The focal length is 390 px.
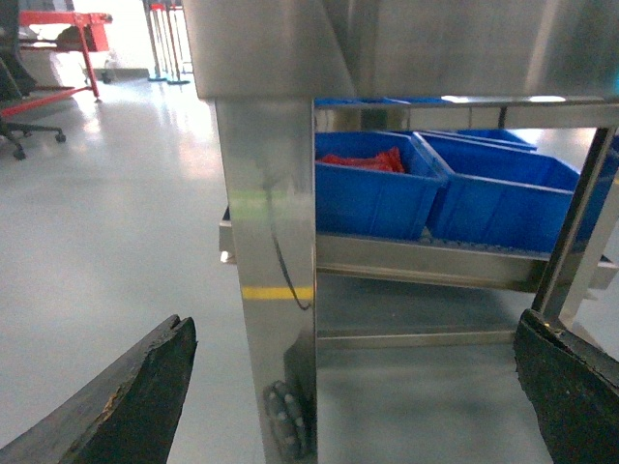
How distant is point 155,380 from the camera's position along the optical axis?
0.079 meters

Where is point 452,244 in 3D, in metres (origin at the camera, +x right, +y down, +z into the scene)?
(0.330, 0.012, 0.948)

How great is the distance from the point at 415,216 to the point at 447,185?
0.330 ft

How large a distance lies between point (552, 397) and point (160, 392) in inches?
3.36

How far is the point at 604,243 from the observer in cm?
76.5

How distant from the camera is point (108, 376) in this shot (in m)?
0.073

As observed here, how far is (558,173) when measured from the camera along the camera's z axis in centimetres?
115.7

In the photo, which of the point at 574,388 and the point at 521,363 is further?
the point at 521,363

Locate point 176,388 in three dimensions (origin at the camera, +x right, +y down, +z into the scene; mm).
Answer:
(-32, 34, 89)

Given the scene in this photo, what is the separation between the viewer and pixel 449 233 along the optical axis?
37.70 inches

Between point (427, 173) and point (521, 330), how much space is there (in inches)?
36.24

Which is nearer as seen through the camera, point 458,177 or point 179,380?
point 179,380

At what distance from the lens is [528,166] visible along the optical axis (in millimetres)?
1222

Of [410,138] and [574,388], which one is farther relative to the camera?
[410,138]

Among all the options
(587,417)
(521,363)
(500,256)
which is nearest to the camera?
(587,417)

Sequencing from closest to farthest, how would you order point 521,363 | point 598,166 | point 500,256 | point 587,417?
1. point 587,417
2. point 521,363
3. point 598,166
4. point 500,256

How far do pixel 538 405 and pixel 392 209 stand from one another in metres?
0.832

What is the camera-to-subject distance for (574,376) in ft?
0.255

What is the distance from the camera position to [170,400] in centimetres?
8.6

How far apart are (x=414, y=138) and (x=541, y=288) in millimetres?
526

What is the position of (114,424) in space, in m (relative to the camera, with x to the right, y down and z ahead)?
(-0.035, 0.032, 0.066)

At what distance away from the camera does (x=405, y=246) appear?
90.1cm
